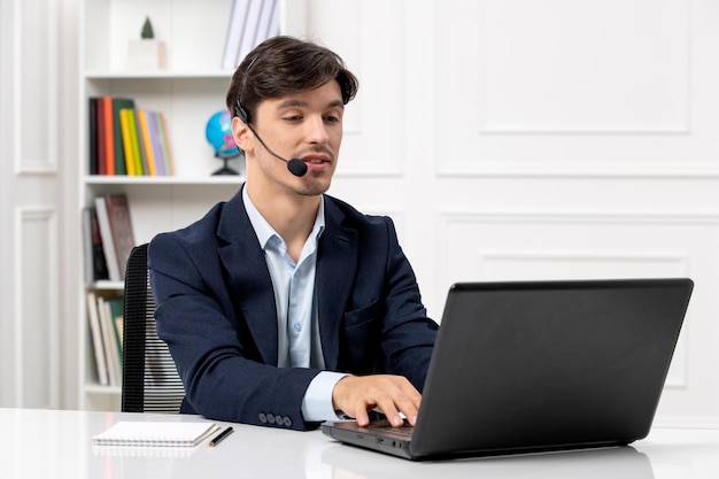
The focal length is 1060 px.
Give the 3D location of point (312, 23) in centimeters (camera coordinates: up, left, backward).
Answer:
(75, 16, -371)

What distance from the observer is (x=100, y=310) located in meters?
3.74

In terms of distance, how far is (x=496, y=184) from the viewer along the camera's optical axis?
3.65 metres

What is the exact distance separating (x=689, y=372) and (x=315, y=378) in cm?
241

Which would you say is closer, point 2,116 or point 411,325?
point 411,325

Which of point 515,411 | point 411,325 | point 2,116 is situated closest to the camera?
point 515,411

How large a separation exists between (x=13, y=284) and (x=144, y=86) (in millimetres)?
849

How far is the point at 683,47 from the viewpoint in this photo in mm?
3568

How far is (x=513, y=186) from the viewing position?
3.65 meters

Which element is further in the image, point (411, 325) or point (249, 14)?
point (249, 14)

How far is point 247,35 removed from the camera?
3.61 m

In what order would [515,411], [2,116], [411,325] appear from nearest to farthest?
[515,411]
[411,325]
[2,116]

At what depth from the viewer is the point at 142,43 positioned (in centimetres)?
376

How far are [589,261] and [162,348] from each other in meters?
2.10

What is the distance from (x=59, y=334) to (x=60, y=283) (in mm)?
187

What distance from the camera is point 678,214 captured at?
141 inches

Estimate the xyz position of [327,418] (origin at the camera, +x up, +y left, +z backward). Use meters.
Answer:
(-0.25, 0.04, -1.46)

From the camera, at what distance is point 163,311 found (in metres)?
1.70

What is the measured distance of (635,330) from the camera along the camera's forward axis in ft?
4.17

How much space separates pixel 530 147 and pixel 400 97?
18.8 inches

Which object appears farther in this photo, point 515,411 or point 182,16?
point 182,16

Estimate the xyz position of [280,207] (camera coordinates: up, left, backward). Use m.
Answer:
(0.06, 0.14, -1.88)

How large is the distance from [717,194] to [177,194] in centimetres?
190
